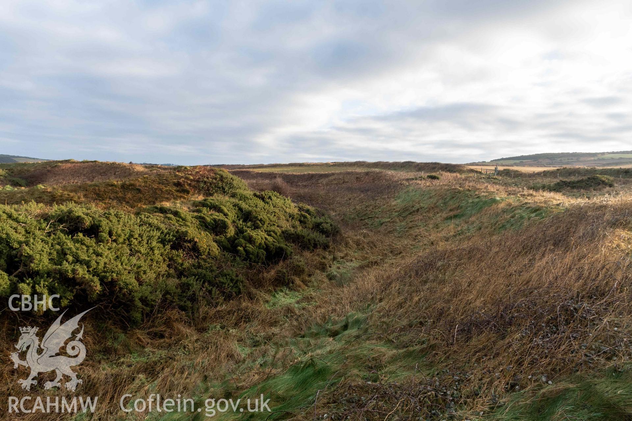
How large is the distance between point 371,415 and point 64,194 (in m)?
13.2

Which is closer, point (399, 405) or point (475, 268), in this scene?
point (399, 405)

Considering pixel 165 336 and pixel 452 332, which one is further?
pixel 165 336

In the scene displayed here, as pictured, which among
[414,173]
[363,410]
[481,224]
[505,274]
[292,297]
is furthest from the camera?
[414,173]

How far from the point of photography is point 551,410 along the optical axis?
216cm

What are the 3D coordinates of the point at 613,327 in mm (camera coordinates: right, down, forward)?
(2967, 1164, 2811)

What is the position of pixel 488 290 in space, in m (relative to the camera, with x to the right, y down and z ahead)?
(2.52, 1.17, 4.10)

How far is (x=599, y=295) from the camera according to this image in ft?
11.3

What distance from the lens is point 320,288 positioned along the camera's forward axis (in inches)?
294

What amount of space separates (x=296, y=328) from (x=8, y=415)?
3661 mm

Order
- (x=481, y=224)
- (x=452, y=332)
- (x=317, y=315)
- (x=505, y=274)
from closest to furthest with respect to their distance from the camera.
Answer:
1. (x=452, y=332)
2. (x=505, y=274)
3. (x=317, y=315)
4. (x=481, y=224)

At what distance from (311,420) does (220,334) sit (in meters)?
3.12

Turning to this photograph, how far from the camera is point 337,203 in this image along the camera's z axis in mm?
19938

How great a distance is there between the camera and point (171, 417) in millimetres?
2984

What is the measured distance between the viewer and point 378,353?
3369mm

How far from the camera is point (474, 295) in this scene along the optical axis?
4098 millimetres

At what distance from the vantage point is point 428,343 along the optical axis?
3369 mm

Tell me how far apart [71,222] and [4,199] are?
8.10 meters

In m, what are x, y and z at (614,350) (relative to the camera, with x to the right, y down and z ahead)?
(2.65, 1.25, 2.51)

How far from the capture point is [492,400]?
2.36 meters

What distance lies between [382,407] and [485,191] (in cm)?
1342

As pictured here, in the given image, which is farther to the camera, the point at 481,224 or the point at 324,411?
the point at 481,224

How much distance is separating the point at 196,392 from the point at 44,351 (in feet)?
7.58
